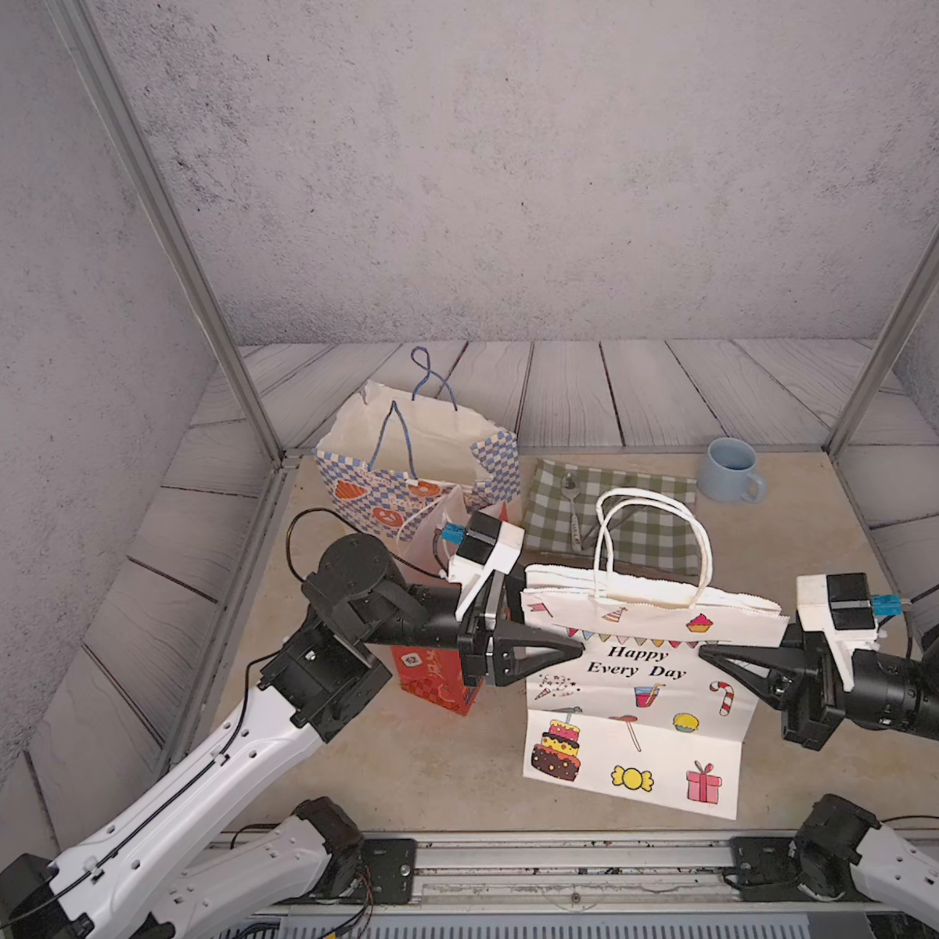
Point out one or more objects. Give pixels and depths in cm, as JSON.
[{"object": "blue checkered paper bag", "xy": [383, 452], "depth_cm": 85.1}]
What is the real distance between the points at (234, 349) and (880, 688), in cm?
108.7
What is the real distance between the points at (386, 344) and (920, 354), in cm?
93.6
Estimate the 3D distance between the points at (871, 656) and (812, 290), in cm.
75.4
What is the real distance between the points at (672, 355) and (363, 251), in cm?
57.5
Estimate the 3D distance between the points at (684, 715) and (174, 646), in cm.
78.1
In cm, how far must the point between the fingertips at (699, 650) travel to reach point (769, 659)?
5.7
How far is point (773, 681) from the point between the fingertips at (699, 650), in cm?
6.1
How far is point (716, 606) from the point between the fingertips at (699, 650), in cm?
6.4
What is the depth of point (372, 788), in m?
0.821
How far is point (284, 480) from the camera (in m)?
1.220
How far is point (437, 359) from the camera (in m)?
1.100
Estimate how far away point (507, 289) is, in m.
1.006
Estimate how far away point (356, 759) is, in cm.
84.7
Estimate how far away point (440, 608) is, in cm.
51.3
